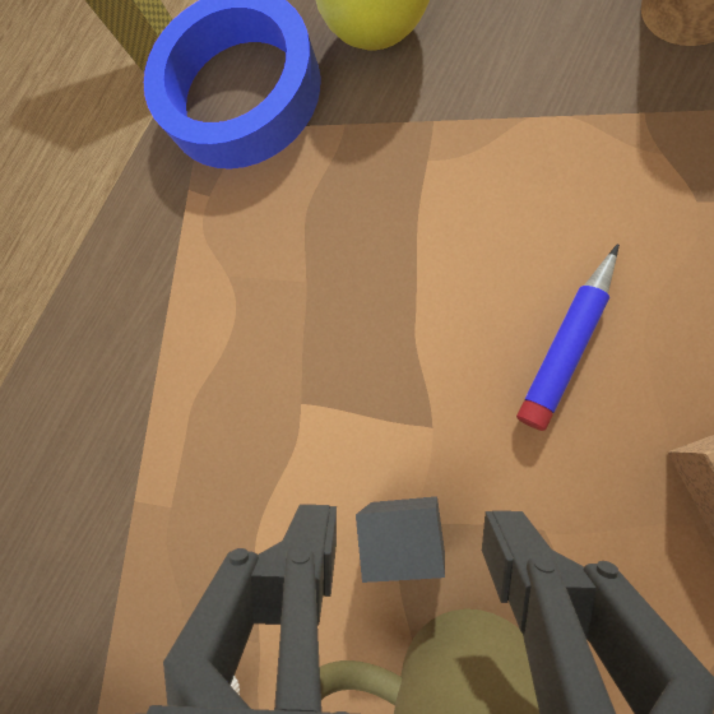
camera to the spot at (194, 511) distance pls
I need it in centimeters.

24.3 cm.

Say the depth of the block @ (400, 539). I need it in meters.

0.182 m.

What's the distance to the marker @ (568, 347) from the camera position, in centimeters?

20.9 cm.

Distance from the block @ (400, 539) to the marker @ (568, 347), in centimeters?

11.4 cm.

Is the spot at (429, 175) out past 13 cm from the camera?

Yes.

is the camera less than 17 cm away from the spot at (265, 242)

No.

